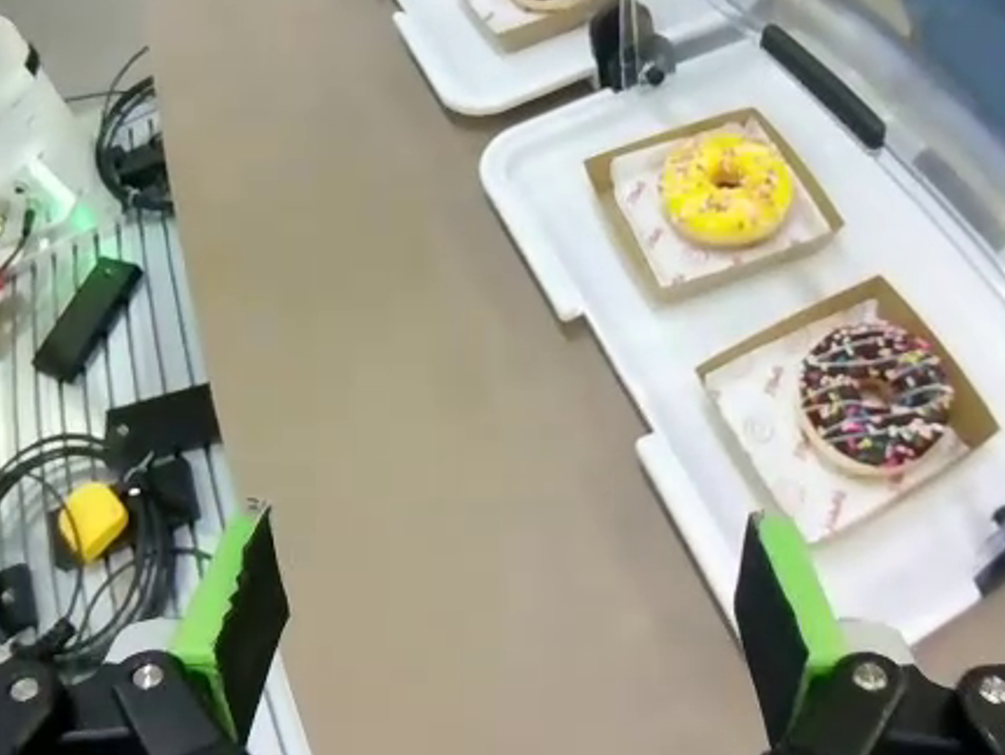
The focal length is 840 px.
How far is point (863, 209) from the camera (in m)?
0.56
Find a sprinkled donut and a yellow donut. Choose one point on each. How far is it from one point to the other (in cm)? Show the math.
Sprinkled donut: at (872, 384), depth ≈ 44.4 cm
Yellow donut: at (728, 185), depth ≈ 58.5 cm
Gap in the image plane ≈ 13.7 cm
Depth gap = 58.5 − 44.4 = 14.1 cm
Straight-line distance = √(gap in the image plane² + depth gap²) = √(13.7² + 14.1²) = 19.7 cm
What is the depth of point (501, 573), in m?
0.47
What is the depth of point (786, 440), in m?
0.47
